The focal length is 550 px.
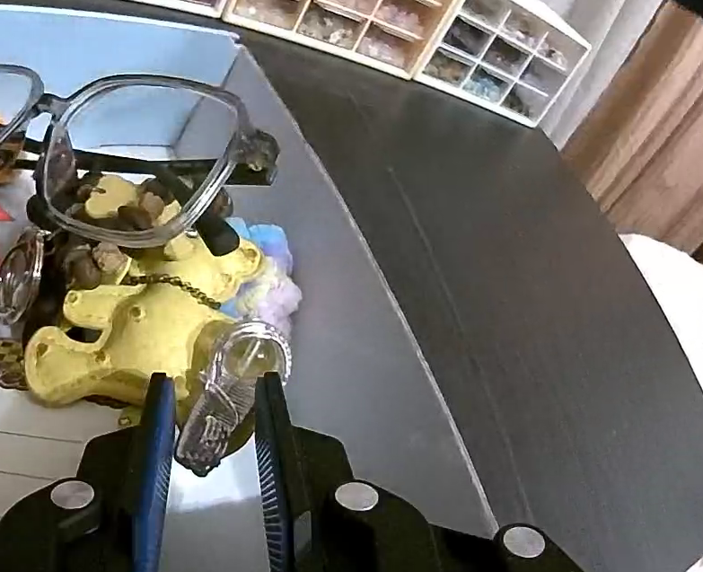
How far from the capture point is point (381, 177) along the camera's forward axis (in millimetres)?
334

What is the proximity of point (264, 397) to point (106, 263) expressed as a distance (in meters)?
0.056

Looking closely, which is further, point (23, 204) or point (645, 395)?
point (645, 395)

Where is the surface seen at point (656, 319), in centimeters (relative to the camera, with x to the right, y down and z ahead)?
(27.9, 3.2, 44.2)

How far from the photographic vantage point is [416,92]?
46.2 centimetres

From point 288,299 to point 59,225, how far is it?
7.1 cm

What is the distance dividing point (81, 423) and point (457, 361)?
0.186 m

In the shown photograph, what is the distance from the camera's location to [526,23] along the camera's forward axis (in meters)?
0.466

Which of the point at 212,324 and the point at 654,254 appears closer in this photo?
the point at 212,324

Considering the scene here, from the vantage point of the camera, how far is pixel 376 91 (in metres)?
0.421

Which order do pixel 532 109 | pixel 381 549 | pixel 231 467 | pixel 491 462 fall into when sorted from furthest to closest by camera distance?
pixel 532 109, pixel 491 462, pixel 231 467, pixel 381 549

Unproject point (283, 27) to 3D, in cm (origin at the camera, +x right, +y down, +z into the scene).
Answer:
(-4.7, -20.5, 40.3)

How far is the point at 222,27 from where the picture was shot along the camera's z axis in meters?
0.371

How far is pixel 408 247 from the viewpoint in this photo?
0.987 ft

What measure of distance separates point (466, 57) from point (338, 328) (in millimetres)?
396

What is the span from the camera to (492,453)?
239mm

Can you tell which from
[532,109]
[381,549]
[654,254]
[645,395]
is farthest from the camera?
[654,254]

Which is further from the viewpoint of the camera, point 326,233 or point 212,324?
point 326,233

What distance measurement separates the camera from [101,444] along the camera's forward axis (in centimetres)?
8.8

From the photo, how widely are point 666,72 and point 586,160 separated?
295mm

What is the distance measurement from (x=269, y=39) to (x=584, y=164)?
1035 mm

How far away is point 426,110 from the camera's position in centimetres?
44.7

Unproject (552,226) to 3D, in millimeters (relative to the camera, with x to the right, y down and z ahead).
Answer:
(166, -45, 428)
